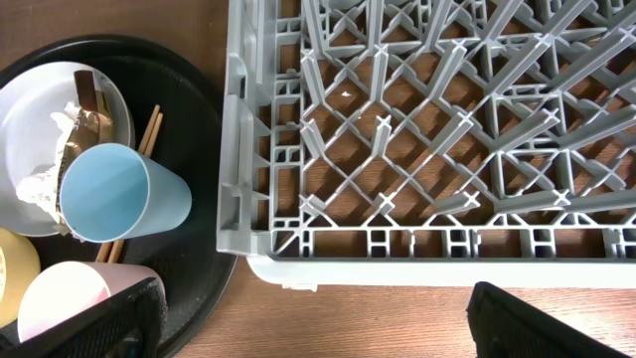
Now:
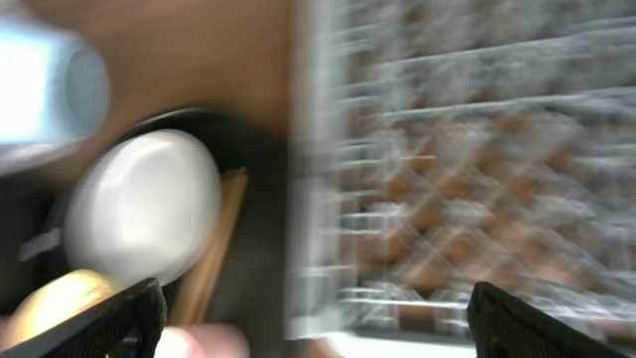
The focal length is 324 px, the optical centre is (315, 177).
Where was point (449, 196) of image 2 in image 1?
[361, 129]
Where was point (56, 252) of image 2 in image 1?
out of view
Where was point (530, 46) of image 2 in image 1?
out of view
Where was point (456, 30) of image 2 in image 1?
out of view
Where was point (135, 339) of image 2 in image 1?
on the gripper
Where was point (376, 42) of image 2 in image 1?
out of view
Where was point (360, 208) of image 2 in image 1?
[281, 141]
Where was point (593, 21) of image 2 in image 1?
out of view
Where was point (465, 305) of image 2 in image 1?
[375, 227]
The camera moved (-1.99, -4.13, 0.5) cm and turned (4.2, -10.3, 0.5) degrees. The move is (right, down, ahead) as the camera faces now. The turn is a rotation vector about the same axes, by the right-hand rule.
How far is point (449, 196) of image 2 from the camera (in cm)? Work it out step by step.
Same point in image 1: (361, 129)
Lens distortion: small
Corrected for the turn = (361, 129) rotated by (-4.2, 10.3, -0.5) degrees = (422, 151)
Parallax in y = 151 - 196 = -45 px
Pixels from centre = 151 - 177 = -26 px
Depth = (focal length × move down - pixels from centre × move ahead) / parallax = (324 × (-4.13) - (-26) × 0.5) / (-45) = (-1338.12 - (-13)) / (-45) = -1325.12 / (-45) = 29.4 cm
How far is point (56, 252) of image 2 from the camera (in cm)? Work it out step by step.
Same point in image 1: out of view, so can't triangulate
Estimated depth ≈ 41.5 cm
